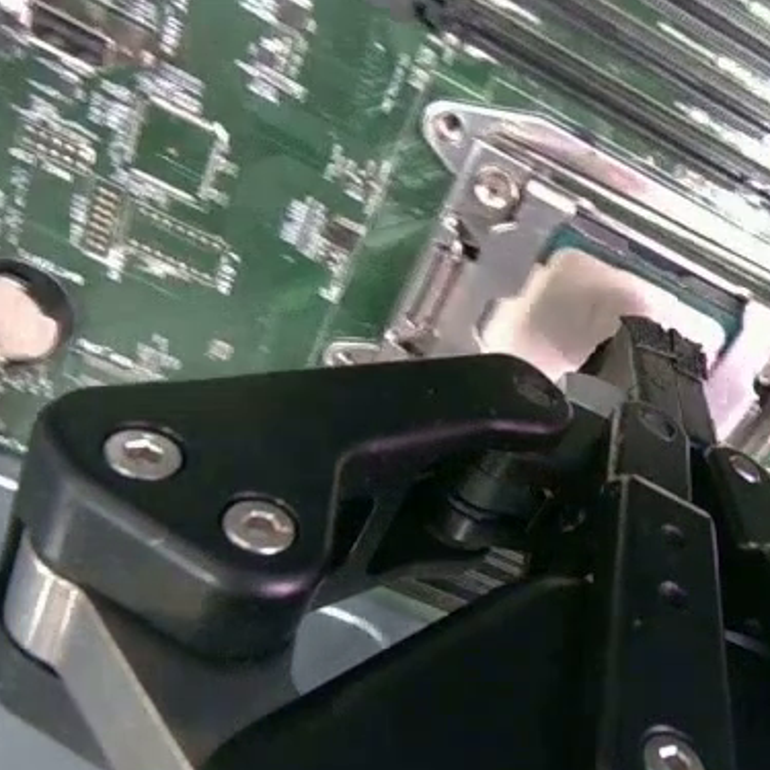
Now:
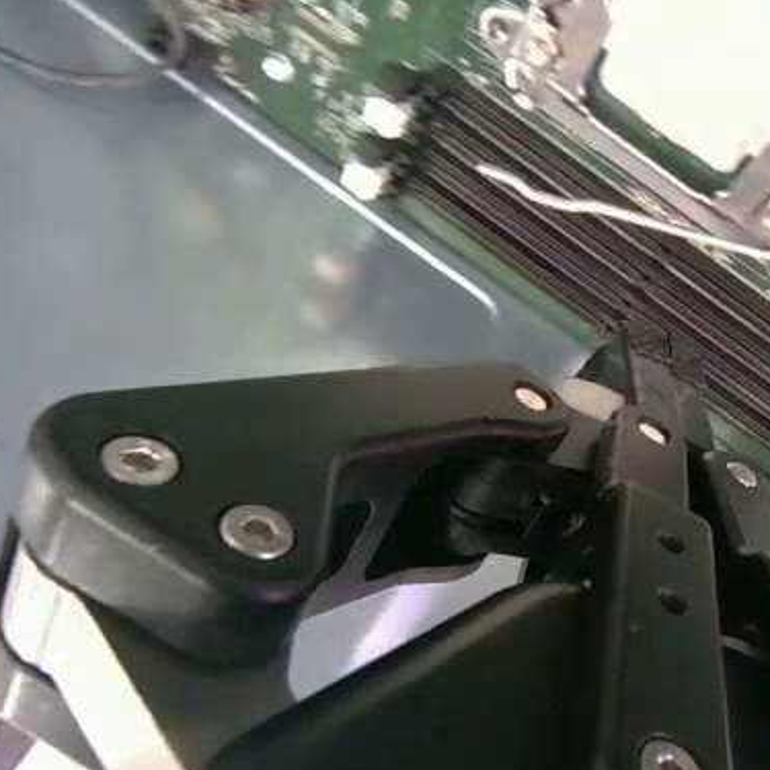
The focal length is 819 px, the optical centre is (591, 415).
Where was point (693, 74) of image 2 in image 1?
hidden
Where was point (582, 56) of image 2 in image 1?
hidden
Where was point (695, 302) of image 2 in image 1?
hidden
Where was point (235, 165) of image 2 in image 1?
hidden
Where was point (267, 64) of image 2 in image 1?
hidden
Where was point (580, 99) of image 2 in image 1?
hidden
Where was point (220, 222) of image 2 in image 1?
hidden
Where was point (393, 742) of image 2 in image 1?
on the gripper
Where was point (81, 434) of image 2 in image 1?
on the gripper
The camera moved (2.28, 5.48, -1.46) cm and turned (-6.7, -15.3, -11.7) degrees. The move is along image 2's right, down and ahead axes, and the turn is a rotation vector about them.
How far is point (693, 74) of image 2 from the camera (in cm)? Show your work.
Match in image 1: hidden, so can't triangulate
Depth by eye: about 17.9 cm
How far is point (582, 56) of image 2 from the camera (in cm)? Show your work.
Match in image 1: hidden, so can't triangulate
Depth by eye: about 18.6 cm
